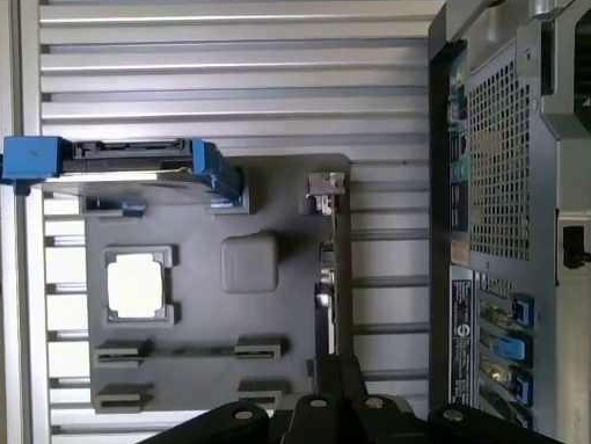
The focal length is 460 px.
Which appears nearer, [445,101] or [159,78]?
[445,101]

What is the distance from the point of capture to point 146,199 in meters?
0.334

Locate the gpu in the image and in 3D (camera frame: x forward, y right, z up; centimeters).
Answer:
(328, 282), at (30.7, 2.2, -4.1)

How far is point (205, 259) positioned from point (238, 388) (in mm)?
107

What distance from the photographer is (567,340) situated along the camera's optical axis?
207 millimetres

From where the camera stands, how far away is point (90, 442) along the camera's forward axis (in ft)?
1.259

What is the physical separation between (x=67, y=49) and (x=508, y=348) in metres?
0.399

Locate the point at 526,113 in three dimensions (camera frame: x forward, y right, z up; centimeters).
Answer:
(23.7, 12.1, 5.7)

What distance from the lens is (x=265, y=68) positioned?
1.249 ft

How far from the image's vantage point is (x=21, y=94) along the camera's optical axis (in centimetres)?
38.9

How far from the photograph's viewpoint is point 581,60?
0.354 metres

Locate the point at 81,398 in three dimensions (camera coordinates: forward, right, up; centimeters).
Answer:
(38.3, -17.9, -14.8)

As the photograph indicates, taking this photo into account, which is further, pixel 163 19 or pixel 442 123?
pixel 163 19

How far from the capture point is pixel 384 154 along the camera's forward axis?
37.9 centimetres

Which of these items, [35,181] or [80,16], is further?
[80,16]

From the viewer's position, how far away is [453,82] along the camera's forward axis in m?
0.344

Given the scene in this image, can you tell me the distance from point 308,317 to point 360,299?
46 millimetres

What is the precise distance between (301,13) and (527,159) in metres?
0.231
